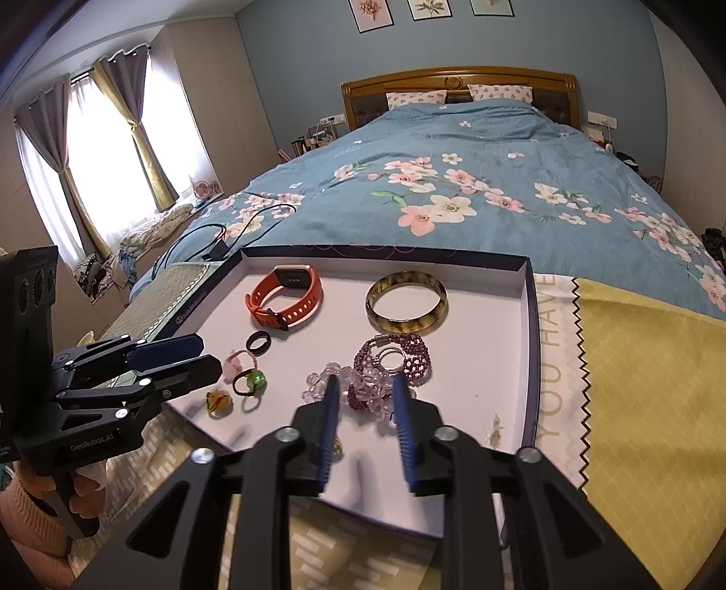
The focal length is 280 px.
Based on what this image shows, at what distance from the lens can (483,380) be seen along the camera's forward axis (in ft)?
0.509

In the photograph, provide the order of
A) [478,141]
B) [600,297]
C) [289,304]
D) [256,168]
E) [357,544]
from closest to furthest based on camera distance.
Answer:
1. [357,544]
2. [600,297]
3. [289,304]
4. [478,141]
5. [256,168]

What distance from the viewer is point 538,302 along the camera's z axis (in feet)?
0.608

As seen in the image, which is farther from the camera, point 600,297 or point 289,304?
point 289,304

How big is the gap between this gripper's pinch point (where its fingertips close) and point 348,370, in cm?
2.2

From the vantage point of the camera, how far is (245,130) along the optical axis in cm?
206.3

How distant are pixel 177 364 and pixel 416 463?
139mm

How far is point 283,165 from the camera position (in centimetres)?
118.4

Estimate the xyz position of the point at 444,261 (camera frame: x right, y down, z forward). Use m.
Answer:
(0.063, -0.042, 0.212)

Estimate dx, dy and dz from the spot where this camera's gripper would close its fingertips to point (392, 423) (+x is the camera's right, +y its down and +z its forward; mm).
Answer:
(15, 26, 21)

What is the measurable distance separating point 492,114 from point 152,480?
1908mm

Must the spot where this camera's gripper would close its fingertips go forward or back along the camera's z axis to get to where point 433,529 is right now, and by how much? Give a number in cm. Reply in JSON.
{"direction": "back", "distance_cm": 2.8}

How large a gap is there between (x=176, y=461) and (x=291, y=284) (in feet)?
0.616

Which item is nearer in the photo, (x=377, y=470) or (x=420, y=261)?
(x=377, y=470)

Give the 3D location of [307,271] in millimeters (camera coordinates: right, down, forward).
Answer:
(-50, -38, 238)

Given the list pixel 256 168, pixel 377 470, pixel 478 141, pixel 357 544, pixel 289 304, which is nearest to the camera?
pixel 357 544

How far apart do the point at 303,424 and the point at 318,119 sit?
274.9cm

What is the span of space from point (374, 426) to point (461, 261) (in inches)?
5.45

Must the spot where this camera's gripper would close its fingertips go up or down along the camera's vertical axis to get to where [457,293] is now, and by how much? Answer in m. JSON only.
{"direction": "up", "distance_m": 0.053}

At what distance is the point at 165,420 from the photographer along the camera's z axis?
0.592 feet

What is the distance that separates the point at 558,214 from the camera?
43.3 centimetres

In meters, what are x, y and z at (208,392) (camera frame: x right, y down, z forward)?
(-0.117, 0.058, 0.180)

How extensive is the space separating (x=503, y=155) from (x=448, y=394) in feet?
3.127

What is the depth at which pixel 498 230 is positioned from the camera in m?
0.389

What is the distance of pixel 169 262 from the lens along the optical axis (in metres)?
0.758

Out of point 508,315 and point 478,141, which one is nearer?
point 508,315

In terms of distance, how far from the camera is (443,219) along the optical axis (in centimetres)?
42.9
